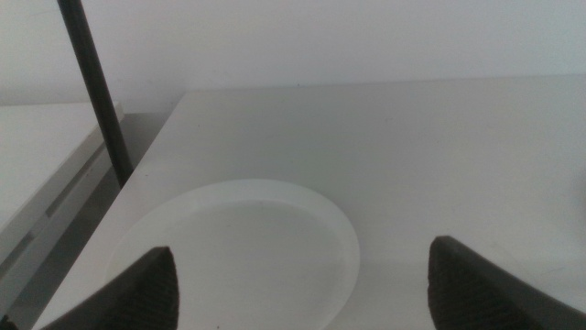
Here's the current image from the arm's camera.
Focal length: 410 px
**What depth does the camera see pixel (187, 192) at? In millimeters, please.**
391

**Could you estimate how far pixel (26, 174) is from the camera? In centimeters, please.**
46.0

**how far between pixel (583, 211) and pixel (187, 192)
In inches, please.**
13.8

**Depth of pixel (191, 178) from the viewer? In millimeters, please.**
439

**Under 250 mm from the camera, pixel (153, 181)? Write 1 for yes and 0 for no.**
0

